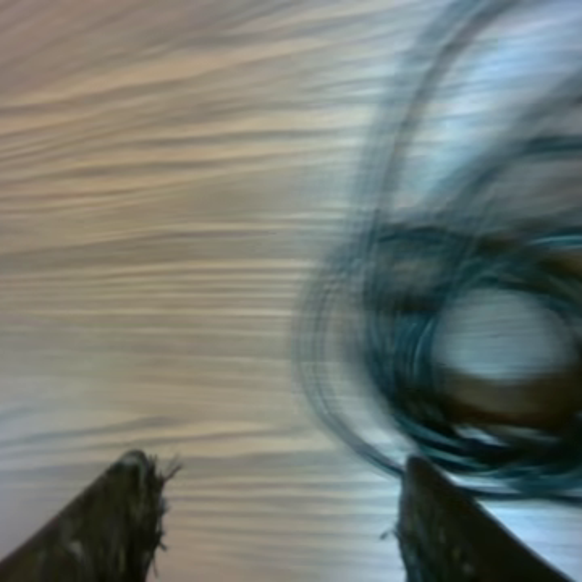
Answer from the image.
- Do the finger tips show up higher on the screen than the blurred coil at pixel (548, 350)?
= No.
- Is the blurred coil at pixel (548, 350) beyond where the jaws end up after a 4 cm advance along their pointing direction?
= Yes.
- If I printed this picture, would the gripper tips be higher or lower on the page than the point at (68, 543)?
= Higher.
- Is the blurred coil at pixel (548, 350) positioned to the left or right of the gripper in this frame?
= right
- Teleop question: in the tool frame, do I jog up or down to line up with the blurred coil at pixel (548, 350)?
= Down.
